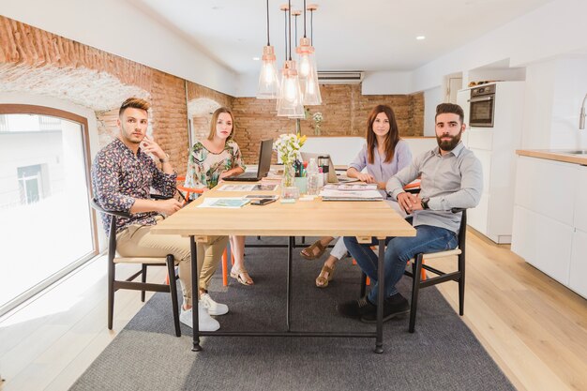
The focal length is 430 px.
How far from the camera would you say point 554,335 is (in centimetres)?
260

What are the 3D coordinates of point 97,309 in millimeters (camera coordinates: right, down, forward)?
(-1366, 799, 3002)

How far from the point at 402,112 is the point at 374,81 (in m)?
1.04

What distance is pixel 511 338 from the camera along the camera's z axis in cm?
255

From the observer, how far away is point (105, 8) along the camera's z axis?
12.1 ft

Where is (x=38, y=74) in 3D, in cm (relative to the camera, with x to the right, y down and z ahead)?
(-179, -85, 302)

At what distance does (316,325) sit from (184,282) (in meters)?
0.86

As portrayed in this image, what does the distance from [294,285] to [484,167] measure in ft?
9.12

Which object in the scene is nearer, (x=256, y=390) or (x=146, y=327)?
(x=256, y=390)

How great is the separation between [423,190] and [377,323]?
3.43 feet

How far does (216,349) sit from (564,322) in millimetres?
2213

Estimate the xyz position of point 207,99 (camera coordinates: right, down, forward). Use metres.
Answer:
(-1.54, -1.72, 7.71)

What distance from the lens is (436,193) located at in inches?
112

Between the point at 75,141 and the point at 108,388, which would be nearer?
the point at 108,388

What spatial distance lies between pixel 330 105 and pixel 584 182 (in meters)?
7.96

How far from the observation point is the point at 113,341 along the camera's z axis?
8.31 feet

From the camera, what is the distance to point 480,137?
16.3 ft

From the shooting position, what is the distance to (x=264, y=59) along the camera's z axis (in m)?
3.22

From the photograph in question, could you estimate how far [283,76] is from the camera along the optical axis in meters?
3.21

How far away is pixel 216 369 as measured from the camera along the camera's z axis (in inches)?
87.7

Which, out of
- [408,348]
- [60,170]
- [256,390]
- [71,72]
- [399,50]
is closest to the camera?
[256,390]

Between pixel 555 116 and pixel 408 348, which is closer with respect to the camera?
pixel 408 348

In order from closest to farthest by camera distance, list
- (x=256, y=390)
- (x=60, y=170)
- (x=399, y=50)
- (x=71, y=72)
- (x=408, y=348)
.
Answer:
(x=256, y=390), (x=408, y=348), (x=71, y=72), (x=60, y=170), (x=399, y=50)
